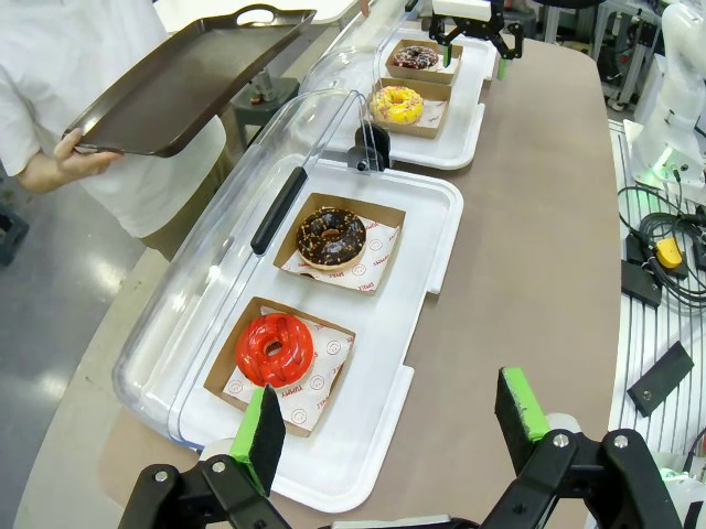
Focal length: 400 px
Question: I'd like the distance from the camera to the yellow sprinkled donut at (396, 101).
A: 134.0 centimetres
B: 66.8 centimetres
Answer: B

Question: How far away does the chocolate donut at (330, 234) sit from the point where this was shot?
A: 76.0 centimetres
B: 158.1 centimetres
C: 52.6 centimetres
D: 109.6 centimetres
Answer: C

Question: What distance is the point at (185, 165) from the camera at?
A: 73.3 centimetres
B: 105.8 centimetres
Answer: A

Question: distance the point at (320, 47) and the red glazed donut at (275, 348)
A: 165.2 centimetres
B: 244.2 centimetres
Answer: B

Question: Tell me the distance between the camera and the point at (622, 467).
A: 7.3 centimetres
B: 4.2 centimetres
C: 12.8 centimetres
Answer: A

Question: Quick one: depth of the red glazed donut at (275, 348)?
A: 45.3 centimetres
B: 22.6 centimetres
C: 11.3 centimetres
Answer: A

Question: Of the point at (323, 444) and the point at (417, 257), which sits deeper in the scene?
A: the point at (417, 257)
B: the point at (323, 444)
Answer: A

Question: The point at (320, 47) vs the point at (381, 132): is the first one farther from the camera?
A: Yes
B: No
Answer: A

